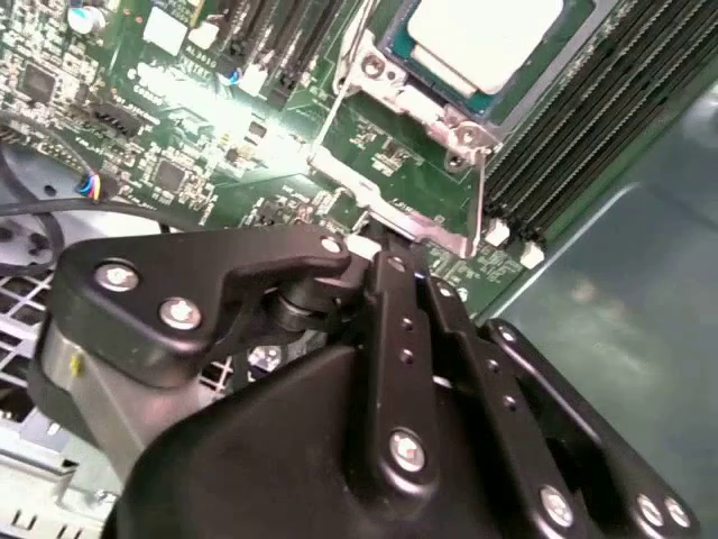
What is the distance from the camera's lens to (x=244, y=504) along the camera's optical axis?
0.054 m

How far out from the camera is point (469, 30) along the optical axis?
0.157 metres

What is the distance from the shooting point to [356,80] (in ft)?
0.550

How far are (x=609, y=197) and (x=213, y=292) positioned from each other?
178mm

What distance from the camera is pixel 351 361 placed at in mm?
90

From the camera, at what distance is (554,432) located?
4.16 inches

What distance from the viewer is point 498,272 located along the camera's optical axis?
0.715 ft

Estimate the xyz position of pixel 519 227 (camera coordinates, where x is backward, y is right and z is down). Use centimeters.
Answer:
(-19.3, 7.0, -1.7)

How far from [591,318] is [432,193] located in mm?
82

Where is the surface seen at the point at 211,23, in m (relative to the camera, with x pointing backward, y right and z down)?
(-0.148, -0.049, -0.082)

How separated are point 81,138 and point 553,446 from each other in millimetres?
207

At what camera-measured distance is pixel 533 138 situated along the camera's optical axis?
18.2 cm

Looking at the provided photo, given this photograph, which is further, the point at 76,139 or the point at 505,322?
the point at 76,139

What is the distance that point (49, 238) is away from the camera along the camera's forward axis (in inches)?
7.64

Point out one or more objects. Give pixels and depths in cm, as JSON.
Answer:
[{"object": "socket", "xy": [449, 128], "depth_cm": 17.7}, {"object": "cpu", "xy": [482, 38], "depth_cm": 15.8}]

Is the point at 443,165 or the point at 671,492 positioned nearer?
the point at 671,492

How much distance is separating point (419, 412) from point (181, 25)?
164mm

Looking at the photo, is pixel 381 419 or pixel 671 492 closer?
pixel 381 419
